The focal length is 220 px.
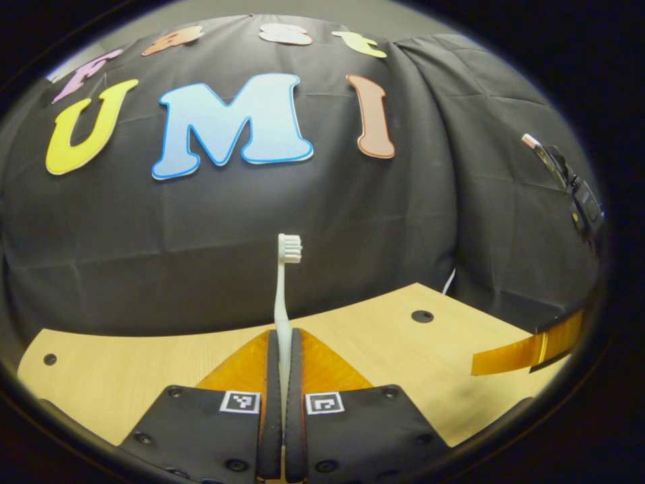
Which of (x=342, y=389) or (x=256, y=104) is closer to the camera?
(x=342, y=389)

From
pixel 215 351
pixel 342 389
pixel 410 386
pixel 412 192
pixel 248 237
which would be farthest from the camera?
pixel 412 192

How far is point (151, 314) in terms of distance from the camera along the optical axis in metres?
0.40

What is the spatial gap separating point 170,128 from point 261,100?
0.814 ft

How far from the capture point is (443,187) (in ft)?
2.41

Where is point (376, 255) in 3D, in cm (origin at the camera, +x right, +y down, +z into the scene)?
(16.7, 4.4, 64.8)

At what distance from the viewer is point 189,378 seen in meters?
0.24

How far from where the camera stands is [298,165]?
0.51m

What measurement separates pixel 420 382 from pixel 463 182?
31.15 inches

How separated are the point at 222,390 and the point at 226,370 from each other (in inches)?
0.72

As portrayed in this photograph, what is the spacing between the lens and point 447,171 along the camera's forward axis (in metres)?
0.72

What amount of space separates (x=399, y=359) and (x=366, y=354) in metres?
0.06

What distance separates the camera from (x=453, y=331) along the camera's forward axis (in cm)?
37.5

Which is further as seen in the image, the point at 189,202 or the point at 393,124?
the point at 393,124

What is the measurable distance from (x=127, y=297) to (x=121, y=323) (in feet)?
0.34

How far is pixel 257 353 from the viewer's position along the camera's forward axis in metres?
0.10

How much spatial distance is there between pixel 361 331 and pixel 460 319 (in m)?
0.26

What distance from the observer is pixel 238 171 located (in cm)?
44.9

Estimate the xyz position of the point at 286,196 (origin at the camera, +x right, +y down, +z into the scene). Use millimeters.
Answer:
(-84, -125, 506)

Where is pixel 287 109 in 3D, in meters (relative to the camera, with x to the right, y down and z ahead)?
(-0.073, -0.398, 0.467)

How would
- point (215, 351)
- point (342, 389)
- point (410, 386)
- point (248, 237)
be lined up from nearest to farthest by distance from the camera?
1. point (342, 389)
2. point (410, 386)
3. point (215, 351)
4. point (248, 237)

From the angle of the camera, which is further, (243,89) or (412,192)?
(412,192)

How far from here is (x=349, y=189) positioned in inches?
22.58
